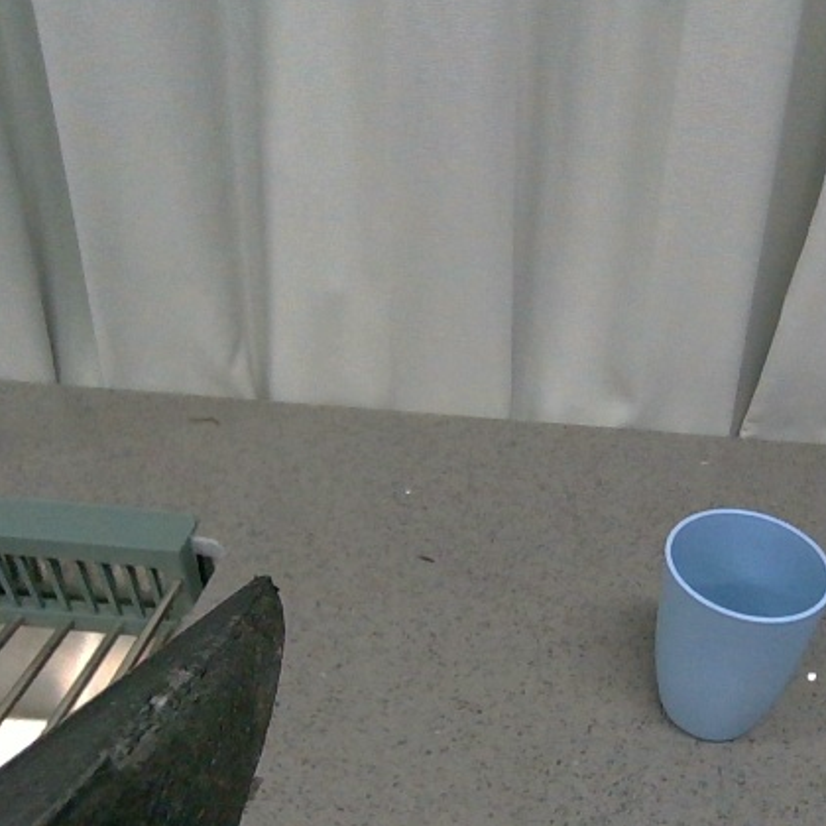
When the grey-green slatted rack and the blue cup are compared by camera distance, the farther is the grey-green slatted rack.
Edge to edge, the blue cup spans 71 mm.
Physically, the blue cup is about 118 mm in length.
